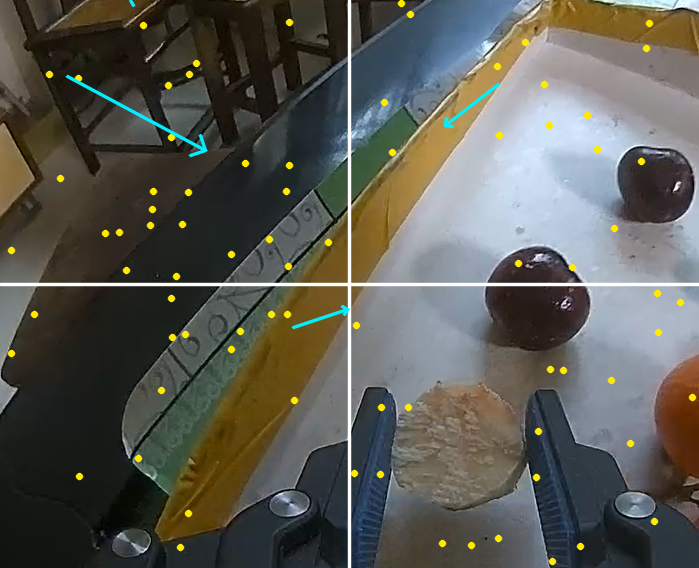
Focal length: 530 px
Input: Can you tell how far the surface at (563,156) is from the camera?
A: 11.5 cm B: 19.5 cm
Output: B
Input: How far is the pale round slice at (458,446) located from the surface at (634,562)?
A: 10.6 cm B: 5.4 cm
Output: B
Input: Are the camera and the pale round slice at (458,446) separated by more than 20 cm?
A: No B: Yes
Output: A
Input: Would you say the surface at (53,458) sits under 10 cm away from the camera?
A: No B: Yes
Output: A
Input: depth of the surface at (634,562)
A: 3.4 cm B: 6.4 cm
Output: B
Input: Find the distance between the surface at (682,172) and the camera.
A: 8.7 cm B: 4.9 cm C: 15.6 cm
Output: C
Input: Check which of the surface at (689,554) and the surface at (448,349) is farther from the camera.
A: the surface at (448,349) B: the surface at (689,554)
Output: A
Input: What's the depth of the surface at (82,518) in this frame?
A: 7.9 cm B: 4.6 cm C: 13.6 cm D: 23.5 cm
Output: C
